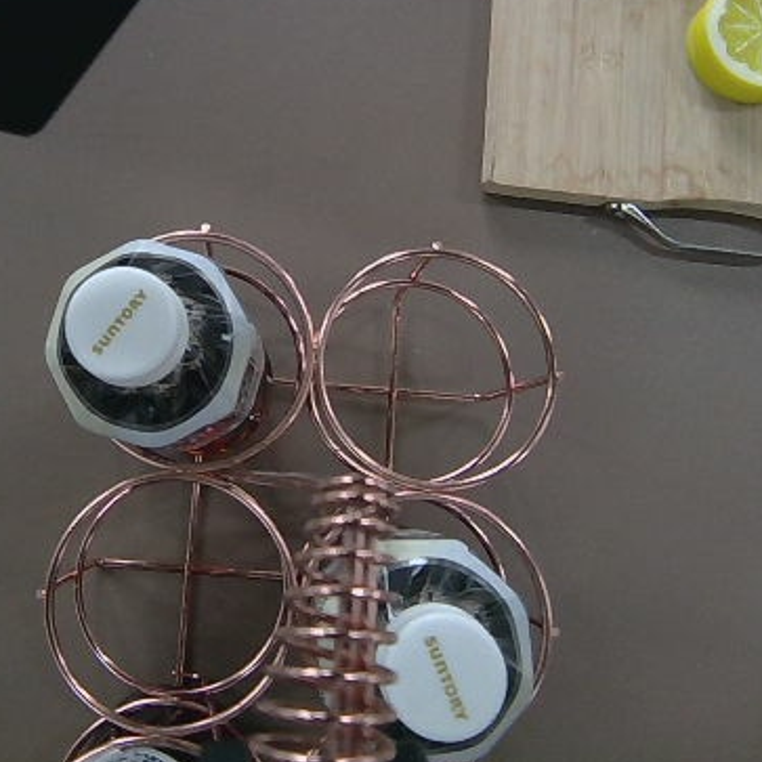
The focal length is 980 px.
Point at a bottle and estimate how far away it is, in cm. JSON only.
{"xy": [156, 360], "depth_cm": 25.0}
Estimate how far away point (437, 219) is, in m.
0.482
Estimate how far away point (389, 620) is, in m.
0.301
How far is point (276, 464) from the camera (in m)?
0.454
